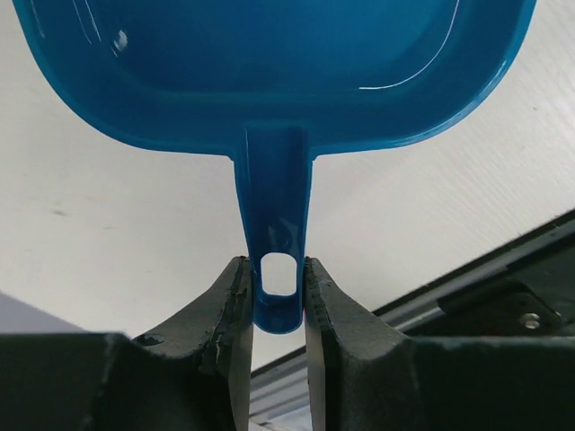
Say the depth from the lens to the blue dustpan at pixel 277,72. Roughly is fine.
11 cm

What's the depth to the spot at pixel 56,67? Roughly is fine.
9 cm

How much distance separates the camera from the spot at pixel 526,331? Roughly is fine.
33 cm

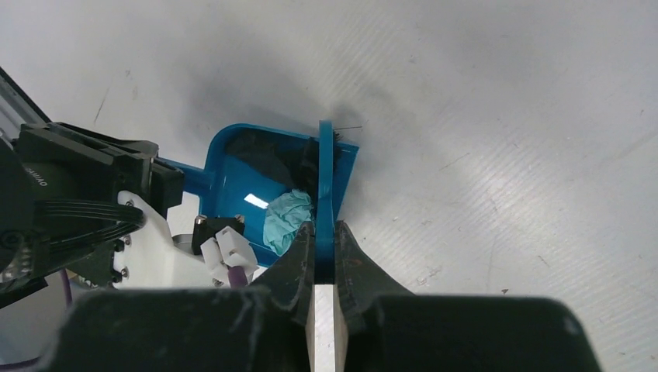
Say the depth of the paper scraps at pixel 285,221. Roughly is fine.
25 cm

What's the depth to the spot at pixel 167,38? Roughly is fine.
29 cm

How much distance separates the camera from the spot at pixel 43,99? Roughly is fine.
37 cm

